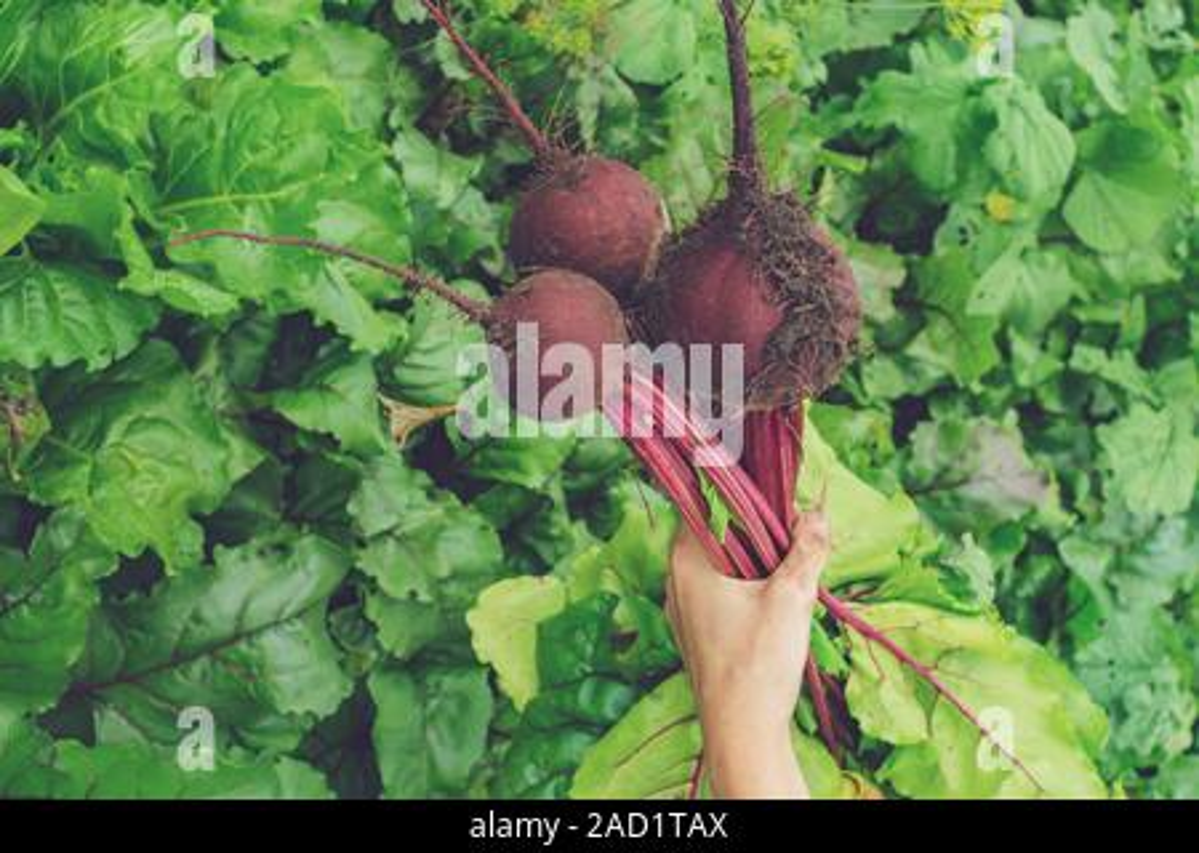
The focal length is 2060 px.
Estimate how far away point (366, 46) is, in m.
1.27
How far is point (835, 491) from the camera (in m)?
1.17
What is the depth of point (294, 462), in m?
1.29
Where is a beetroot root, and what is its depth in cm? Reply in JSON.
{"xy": [592, 222], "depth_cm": 102.4}
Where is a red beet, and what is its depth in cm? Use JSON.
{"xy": [512, 321], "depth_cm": 100.1}
